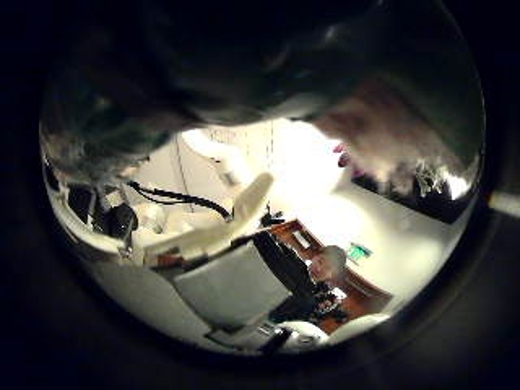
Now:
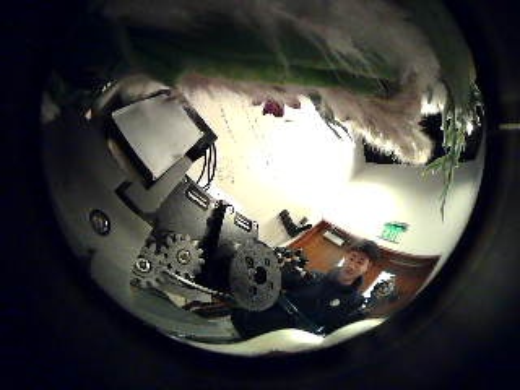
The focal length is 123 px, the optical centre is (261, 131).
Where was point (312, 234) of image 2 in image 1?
[283, 229]
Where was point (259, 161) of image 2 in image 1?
[260, 146]
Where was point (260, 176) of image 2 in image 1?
[257, 160]
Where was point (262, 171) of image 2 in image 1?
[260, 156]
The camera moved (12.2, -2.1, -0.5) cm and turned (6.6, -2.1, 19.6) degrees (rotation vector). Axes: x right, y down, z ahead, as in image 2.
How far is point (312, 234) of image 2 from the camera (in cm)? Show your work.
Same point in image 1: (283, 229)
Lens distortion: too large to triangulate
Depth: about 107.6 cm
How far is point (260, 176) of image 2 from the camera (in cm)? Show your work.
Same point in image 1: (257, 160)
Lens distortion: small
With the camera's turn undone = (257, 160) rotated by (-6.6, 2.1, -19.6) degrees = (274, 174)
Parallax in x = 274 - 260 = 14 px
Pixels from centre = 274 - 261 = 13 px
Depth = (focal length * move right - pixels from centre * move ahead) / parallax = (123 * 12.2 - 13 * (-0.5)) / 14 = (1500.6 - (-6.5)) / 14 = 1507.1 / 14 = 107.6 cm
